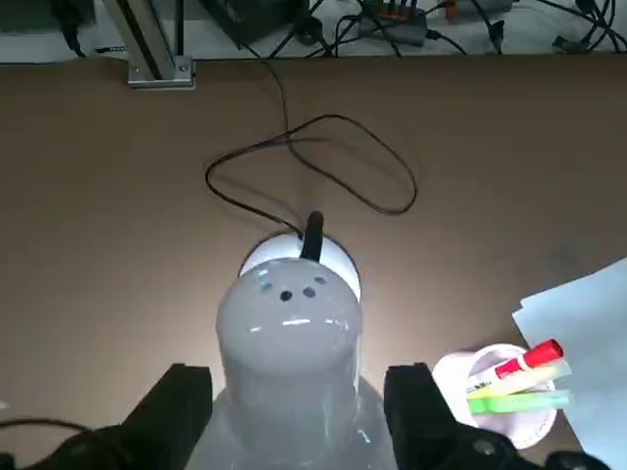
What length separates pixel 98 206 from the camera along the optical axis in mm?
496

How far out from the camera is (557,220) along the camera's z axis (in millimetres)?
521

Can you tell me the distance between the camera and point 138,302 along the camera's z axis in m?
0.465

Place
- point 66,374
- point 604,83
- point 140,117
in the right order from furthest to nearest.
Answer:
point 604,83 → point 140,117 → point 66,374

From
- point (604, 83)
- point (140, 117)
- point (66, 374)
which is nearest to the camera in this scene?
point (66, 374)

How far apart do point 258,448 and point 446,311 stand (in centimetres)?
37.3

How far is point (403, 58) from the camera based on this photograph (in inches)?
22.96

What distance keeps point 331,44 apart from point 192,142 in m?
0.238

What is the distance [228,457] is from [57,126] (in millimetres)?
517

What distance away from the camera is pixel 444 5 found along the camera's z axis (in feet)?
1.996

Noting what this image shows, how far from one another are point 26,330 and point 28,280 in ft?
0.182

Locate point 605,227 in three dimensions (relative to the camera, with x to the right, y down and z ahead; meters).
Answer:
(0.382, -0.010, 0.522)

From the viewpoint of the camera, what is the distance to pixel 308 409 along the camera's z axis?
0.137 meters

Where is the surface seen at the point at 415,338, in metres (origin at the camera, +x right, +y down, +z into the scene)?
(0.117, 0.119, 0.467)

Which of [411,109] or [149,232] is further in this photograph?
[411,109]

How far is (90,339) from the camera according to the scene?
1.476 ft

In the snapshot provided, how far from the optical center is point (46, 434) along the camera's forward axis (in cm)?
42.0

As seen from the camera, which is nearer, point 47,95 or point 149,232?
point 149,232

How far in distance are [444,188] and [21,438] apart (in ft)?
1.780

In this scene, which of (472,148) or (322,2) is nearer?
(472,148)

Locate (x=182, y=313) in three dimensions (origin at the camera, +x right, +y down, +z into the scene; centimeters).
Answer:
(-14.5, 8.8, 46.3)

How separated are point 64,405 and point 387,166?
0.453 meters

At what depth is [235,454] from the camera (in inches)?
6.17
